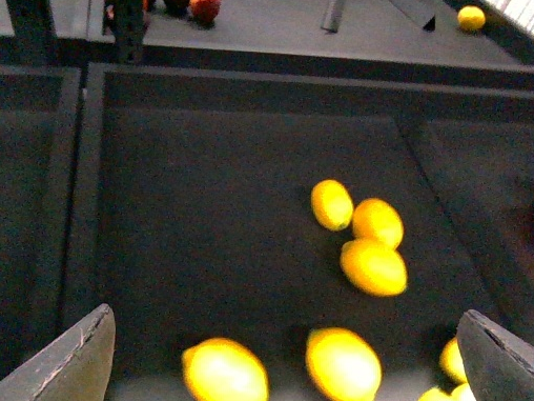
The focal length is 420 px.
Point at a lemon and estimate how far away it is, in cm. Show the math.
Location: (224, 376)
Endpoints: (185, 382), (266, 373)
Apparent span = √((266 − 185)² + (382 − 373)²) = 81 px
True span ≈ 8.0 cm
Depth = focal length × true span ÷ apparent span = 420 × 8.0 ÷ 81 = 41.5 cm
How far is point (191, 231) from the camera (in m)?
0.574
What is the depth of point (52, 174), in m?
0.526
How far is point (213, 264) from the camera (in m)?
0.544
